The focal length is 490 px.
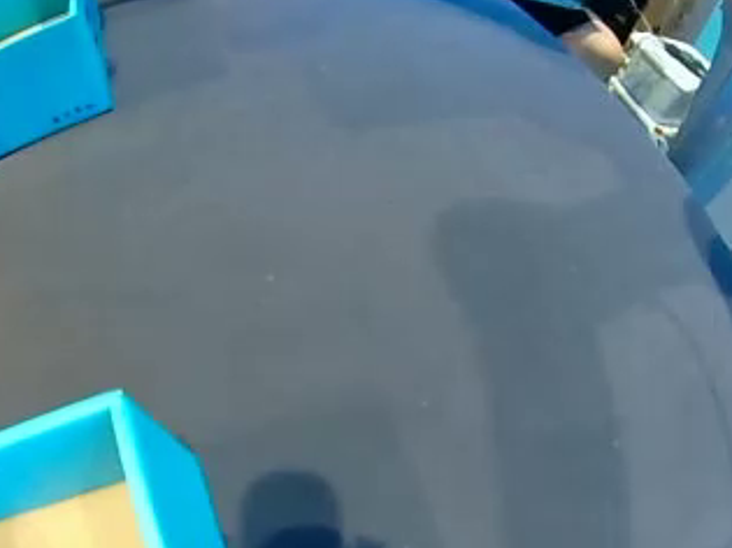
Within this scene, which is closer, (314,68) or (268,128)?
(268,128)

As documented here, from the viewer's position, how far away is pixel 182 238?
407mm

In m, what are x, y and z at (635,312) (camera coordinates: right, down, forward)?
(0.261, 0.022, 0.425)

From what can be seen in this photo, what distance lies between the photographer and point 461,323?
15.38 inches

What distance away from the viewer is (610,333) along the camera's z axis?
0.41 meters

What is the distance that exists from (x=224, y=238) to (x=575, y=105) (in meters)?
0.48

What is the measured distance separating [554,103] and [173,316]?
1.703 ft

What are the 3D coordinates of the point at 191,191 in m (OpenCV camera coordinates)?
(-0.158, -0.082, 0.436)

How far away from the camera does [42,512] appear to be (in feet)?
0.88

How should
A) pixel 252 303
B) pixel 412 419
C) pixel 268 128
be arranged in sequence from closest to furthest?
pixel 412 419, pixel 252 303, pixel 268 128

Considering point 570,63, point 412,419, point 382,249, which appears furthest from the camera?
point 570,63

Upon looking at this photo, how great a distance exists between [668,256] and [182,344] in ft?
1.62

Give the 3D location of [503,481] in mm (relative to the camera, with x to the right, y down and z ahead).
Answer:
(104, 146, 327)

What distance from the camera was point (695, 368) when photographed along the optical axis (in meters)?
0.41

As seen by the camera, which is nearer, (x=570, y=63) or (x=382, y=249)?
(x=382, y=249)

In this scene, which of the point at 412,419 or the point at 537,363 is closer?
the point at 412,419

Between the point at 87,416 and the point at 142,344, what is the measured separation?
174 millimetres

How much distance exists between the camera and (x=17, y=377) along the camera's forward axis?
1.062 feet

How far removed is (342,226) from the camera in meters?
0.43

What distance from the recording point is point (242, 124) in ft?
1.61

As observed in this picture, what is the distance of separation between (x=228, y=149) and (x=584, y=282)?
0.36 m

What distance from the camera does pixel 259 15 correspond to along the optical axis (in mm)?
625

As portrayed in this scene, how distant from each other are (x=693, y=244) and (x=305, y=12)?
579 millimetres
